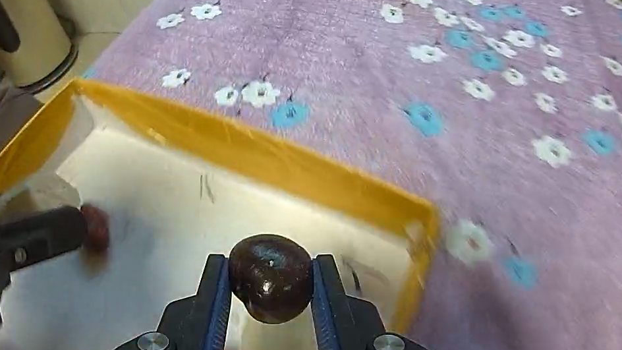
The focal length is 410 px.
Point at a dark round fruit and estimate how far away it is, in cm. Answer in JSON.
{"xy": [270, 270], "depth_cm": 11.2}
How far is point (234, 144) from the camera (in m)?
0.201
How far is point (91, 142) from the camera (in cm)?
25.6
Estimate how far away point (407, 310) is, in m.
0.132
